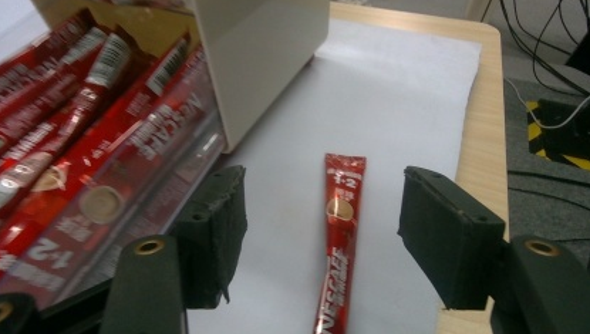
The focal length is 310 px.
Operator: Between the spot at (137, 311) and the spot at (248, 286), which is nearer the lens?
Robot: The spot at (137, 311), by the look of it.
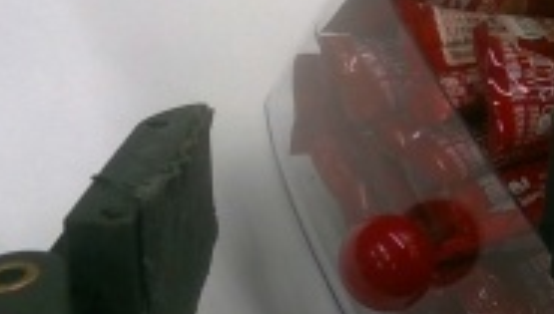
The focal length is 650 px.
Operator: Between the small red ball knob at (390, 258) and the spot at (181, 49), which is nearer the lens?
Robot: The small red ball knob at (390, 258), by the look of it.
